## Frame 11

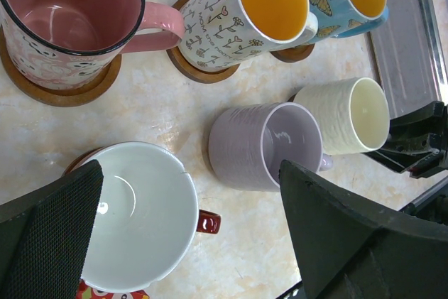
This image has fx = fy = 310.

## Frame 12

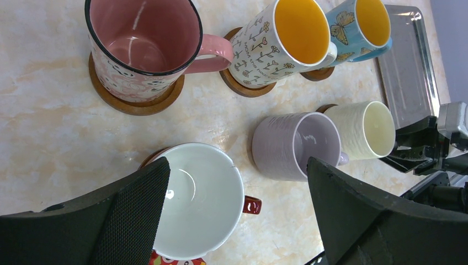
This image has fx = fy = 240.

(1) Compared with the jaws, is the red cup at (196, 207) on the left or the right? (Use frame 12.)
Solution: Left.
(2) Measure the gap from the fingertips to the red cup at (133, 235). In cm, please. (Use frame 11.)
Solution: Approximately 15.7 centimetres.
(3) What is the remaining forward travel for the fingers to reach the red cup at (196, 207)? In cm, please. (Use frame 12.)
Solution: Approximately 3.5 centimetres.
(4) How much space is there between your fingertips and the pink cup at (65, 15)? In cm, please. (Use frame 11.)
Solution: Approximately 22.0 centimetres.
